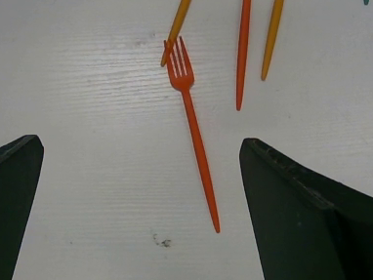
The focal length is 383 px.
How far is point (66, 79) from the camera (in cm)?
36.7
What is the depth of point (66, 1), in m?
0.38
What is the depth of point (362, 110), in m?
0.34
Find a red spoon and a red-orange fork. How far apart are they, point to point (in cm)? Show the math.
Red spoon: at (245, 8), depth: about 36.0 cm
Red-orange fork: at (195, 134), depth: about 34.1 cm
Gap across the image: about 12.7 cm
Depth gap = 36.0 - 34.1 = 1.9 cm
Distance = sqrt(gap across the image^2 + depth gap^2) = sqrt(12.7^2 + 1.9^2) = 12.8 cm
